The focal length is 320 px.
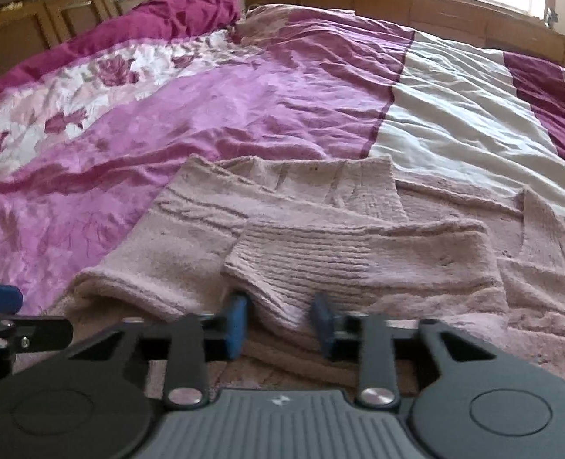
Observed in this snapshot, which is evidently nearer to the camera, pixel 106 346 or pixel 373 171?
pixel 106 346

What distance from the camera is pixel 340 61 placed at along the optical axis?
64.5cm

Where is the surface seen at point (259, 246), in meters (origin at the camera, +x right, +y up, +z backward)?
(-0.014, -0.010, -0.195)

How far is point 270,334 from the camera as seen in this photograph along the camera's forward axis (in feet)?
0.475

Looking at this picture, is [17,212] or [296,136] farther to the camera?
[296,136]

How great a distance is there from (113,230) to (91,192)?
0.270ft

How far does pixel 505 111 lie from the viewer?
43.8cm

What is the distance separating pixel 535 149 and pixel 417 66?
368 mm

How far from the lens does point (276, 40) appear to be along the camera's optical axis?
0.856m

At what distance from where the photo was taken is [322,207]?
0.238 m

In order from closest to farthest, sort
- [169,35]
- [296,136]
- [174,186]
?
[174,186] → [296,136] → [169,35]

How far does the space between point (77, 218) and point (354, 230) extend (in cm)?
23.2

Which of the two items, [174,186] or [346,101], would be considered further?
[346,101]

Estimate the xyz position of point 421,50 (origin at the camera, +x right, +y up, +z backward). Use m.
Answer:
(0.363, 0.464, -0.699)

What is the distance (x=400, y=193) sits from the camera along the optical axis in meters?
0.267

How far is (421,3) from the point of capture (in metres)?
1.595

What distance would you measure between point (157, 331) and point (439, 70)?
2.372ft

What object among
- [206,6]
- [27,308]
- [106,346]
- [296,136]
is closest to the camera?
[106,346]

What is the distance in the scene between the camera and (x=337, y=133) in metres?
0.372

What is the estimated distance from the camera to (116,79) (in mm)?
608

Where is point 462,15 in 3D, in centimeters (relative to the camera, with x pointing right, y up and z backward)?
(117.3, 138.1, -152.5)

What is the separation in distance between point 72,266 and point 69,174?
163 millimetres

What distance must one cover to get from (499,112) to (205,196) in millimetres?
506
